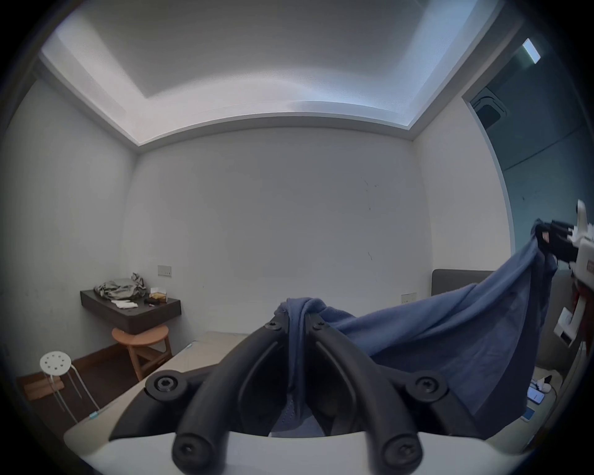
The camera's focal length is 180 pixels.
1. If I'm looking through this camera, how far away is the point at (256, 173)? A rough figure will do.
I'd estimate 55 inches.
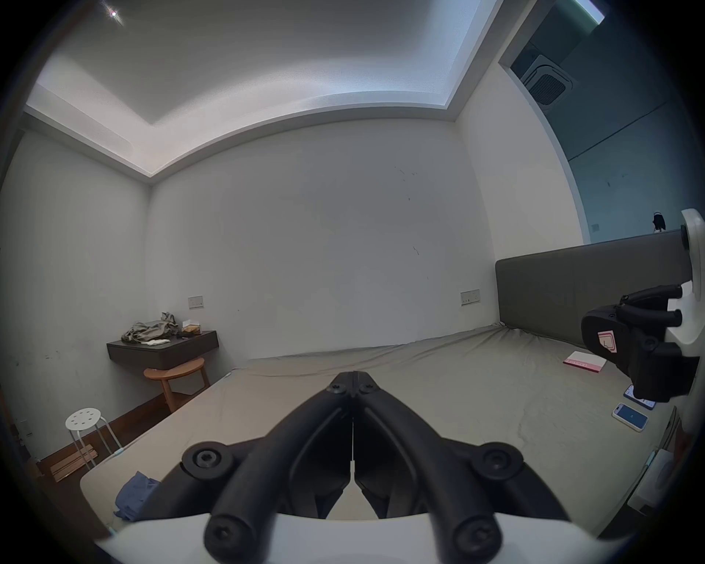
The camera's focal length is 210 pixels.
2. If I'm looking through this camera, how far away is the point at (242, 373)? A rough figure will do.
I'd estimate 45 inches.
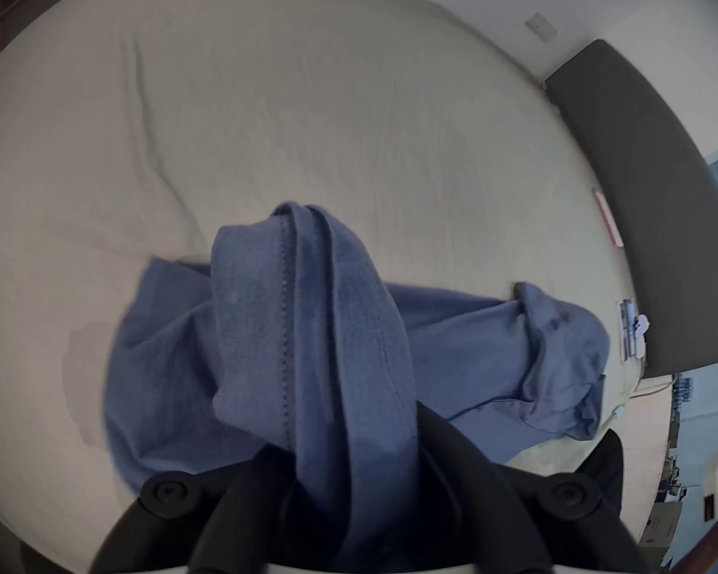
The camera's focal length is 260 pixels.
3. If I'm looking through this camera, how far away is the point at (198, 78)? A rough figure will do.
I'd estimate 6 inches.
